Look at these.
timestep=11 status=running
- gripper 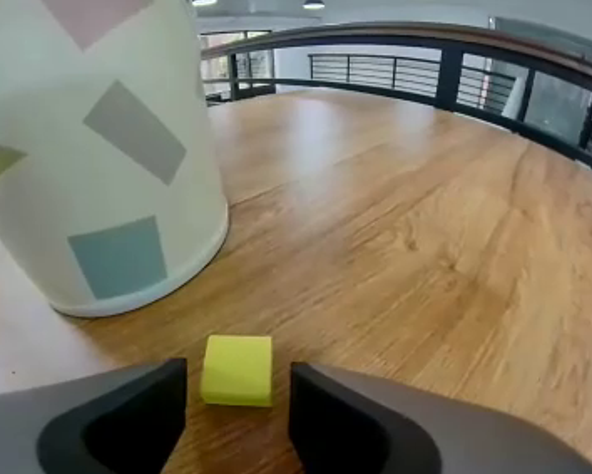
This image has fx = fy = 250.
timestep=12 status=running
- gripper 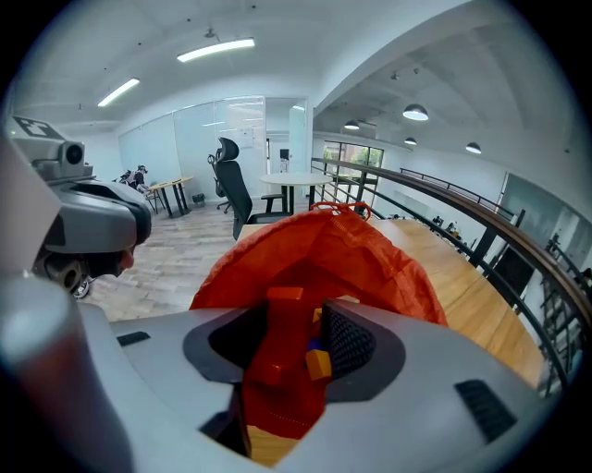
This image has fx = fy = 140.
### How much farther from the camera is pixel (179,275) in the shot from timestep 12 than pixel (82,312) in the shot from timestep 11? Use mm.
1143

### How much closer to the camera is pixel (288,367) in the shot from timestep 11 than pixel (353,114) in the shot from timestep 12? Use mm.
4253

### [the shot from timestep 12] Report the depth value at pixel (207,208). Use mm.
2978

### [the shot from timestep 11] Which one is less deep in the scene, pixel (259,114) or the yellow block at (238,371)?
yellow block at (238,371)

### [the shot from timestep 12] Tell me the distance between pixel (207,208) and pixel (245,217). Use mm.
2496

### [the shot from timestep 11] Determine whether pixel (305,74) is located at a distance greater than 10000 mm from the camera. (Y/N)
N.

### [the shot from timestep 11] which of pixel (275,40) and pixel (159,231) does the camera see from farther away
pixel (275,40)

